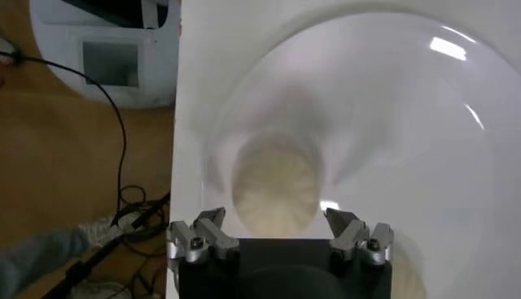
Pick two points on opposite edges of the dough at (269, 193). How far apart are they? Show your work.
Physical span ≈ 7.4 cm
Edges: (233, 193), (317, 193)
Span in pixels = 317 - 233 = 84 px
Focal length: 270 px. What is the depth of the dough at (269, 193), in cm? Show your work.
Depth = focal length * physical span / span in pixels = 270 * 7.4 / 84 = 23.8 cm
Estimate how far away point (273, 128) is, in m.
0.26
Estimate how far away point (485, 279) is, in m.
0.26
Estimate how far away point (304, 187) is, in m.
0.23
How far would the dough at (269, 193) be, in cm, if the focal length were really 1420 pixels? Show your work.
Depth = focal length * physical span / span in pixels = 1420 * 7.4 / 84 = 125.1 cm
